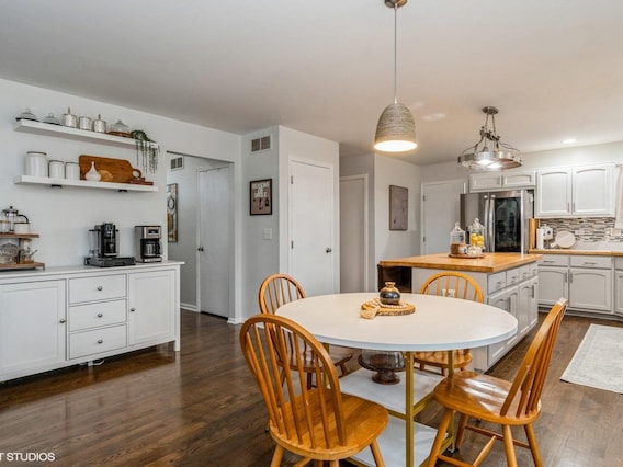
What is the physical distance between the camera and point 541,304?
5.41 m

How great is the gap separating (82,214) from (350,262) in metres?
3.84

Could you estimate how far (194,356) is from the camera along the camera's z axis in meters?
3.50

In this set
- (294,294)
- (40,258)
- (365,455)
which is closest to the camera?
(365,455)

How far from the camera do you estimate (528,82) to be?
309 centimetres

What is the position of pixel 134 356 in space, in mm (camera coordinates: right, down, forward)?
(-1615, 1125, 3521)

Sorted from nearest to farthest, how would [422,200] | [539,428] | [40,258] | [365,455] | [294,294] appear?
[365,455], [539,428], [40,258], [294,294], [422,200]

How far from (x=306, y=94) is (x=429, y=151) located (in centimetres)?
298

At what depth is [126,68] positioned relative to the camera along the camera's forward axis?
9.38 ft

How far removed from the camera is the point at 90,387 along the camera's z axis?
2816 mm

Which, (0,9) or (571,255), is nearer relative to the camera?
(0,9)

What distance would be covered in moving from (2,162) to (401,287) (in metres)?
3.52

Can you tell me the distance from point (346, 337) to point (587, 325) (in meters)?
4.55

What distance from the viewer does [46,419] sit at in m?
2.34

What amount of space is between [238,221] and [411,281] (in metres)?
2.35

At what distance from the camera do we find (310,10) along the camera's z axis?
6.88 ft

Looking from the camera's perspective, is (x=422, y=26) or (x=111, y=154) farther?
(x=111, y=154)

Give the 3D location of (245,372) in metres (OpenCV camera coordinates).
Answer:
(-0.53, 1.12, 3.09)

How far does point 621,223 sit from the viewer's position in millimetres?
5034

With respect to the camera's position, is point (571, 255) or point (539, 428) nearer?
point (539, 428)

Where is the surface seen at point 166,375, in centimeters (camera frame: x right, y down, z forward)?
(-115, 113, 306)

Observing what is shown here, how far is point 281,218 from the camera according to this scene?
437 cm

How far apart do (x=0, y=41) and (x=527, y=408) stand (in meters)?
3.52
